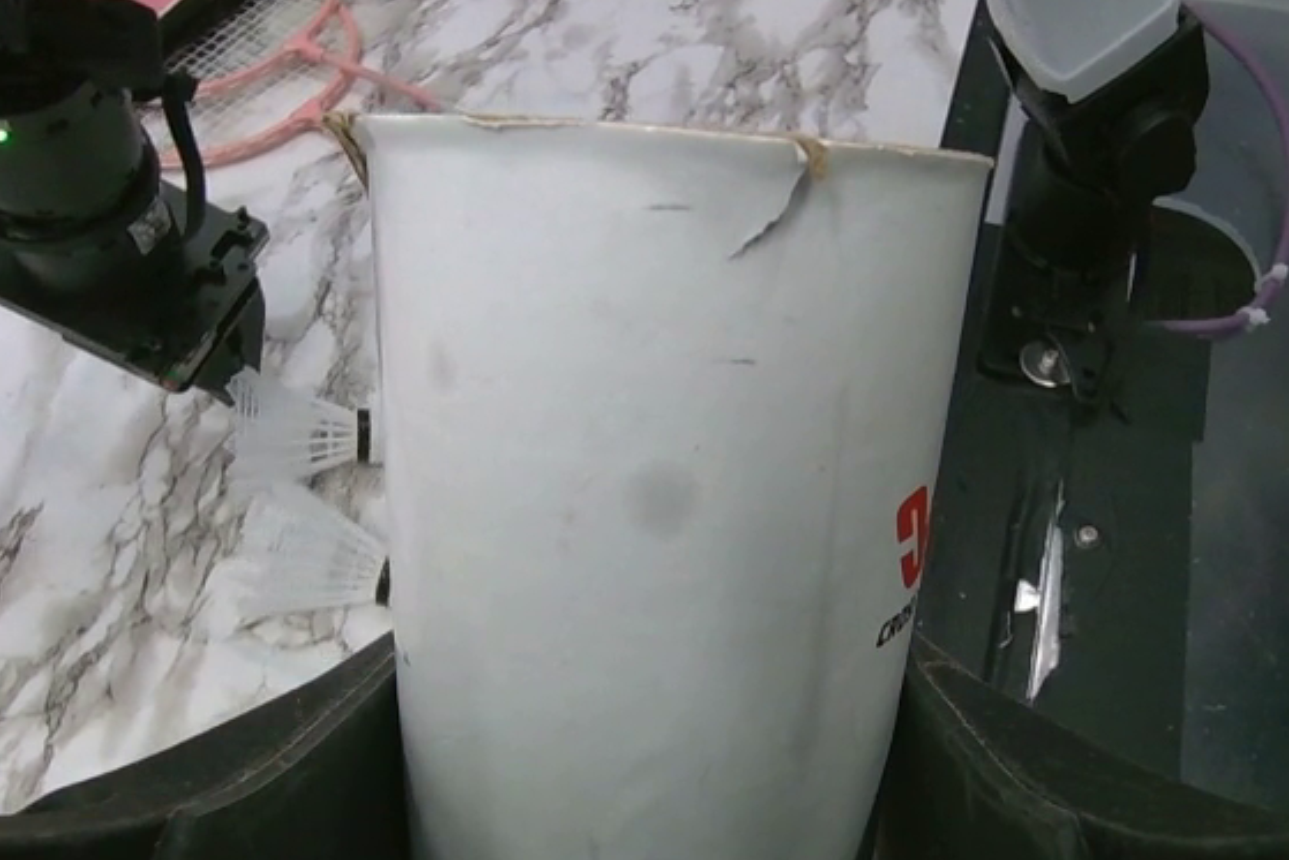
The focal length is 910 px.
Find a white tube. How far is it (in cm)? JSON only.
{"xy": [672, 344], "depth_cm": 7.7}
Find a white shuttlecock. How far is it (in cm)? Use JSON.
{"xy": [312, 561], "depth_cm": 42.1}
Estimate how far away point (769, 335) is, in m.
0.078
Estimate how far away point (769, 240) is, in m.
0.075
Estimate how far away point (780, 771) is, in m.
0.094
